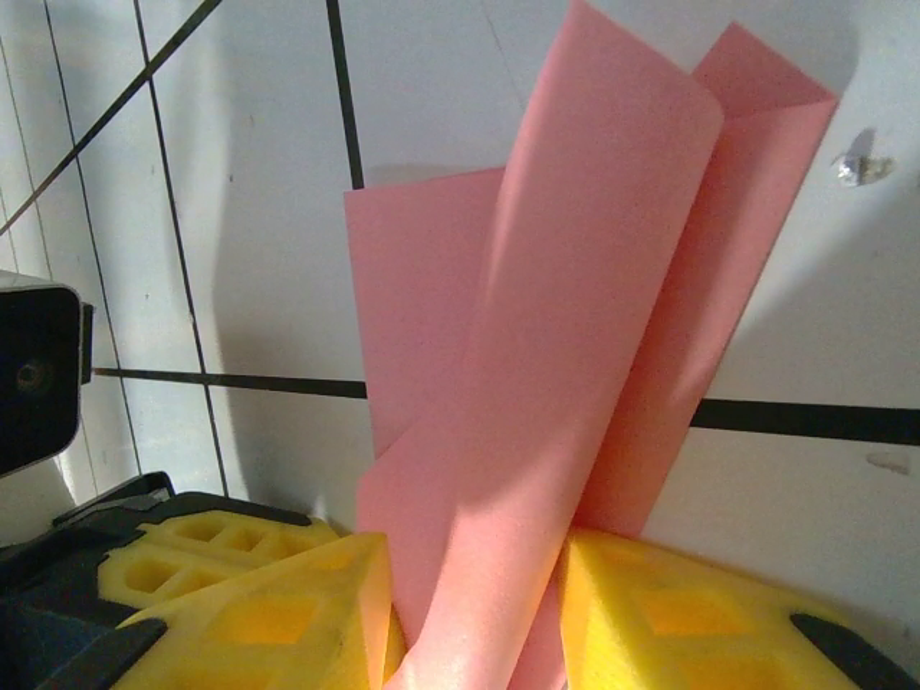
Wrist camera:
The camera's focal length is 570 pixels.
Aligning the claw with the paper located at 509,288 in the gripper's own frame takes 0.5 centimeters to the right and 4.3 centimeters up.
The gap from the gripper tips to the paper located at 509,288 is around 4.5 centimeters.
